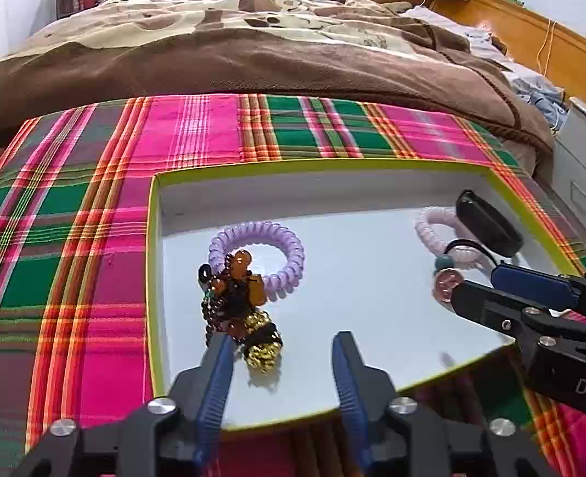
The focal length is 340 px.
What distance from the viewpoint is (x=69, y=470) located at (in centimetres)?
4.8

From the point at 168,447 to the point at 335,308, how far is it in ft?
0.417

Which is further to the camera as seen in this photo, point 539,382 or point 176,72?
point 176,72

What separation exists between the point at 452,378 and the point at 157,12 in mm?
1208

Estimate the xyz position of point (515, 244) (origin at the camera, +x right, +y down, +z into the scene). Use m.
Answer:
(0.165, 0.002, 0.211)

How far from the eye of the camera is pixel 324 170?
0.226m

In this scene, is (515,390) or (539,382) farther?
(515,390)

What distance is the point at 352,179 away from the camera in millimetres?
235

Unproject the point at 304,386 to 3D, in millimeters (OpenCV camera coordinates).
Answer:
(6, 69, 147)

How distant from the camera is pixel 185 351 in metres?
0.149

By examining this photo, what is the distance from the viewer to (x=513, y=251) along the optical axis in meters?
0.212

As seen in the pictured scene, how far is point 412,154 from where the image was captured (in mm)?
318

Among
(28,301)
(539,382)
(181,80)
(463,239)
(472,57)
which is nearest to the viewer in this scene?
(539,382)

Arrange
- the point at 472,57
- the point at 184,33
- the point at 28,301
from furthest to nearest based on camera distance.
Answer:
the point at 472,57, the point at 184,33, the point at 28,301

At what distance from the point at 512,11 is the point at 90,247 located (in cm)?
202.0

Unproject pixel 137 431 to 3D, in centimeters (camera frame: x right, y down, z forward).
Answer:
(-3.6, 4.4, 6.3)

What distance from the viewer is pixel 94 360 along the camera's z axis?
5.41 inches

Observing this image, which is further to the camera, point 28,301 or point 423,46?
point 423,46

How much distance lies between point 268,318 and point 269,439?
5.7cm

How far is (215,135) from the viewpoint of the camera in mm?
291

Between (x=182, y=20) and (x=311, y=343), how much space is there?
965 mm

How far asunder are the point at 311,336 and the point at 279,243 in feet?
0.199

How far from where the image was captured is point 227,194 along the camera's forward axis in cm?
21.3
